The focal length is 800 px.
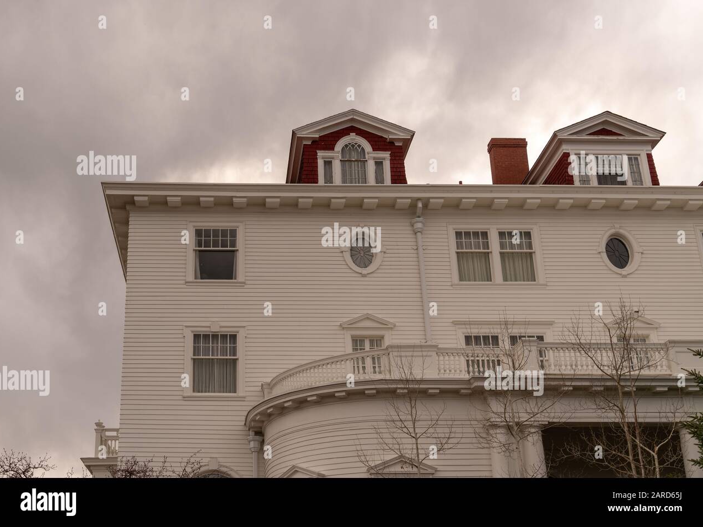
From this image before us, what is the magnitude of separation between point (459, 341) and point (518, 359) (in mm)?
4741

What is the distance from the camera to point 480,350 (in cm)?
2231

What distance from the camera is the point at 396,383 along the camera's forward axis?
21079mm

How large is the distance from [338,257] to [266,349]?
161 inches

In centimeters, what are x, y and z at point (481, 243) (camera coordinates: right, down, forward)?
(458, -69, 2817)

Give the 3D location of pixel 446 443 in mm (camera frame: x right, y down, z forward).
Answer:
(2498, 4741, 21001)

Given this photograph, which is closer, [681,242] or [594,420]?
[594,420]

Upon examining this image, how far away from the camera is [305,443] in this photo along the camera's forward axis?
22140mm

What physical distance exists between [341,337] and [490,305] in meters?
5.22

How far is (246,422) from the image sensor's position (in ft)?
80.2

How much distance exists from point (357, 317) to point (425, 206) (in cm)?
480

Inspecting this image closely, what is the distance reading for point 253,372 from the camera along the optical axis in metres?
25.5

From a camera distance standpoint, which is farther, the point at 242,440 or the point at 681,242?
the point at 681,242

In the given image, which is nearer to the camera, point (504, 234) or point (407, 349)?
point (407, 349)

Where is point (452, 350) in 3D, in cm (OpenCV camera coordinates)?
(281, 242, 2222)

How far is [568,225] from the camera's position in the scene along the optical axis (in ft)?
94.2

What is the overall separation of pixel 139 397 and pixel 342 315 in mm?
6971

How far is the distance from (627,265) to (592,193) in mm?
2864

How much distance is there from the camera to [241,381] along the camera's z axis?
2523 centimetres

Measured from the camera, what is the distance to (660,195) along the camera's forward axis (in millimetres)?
28816

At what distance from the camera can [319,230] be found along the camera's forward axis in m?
27.7
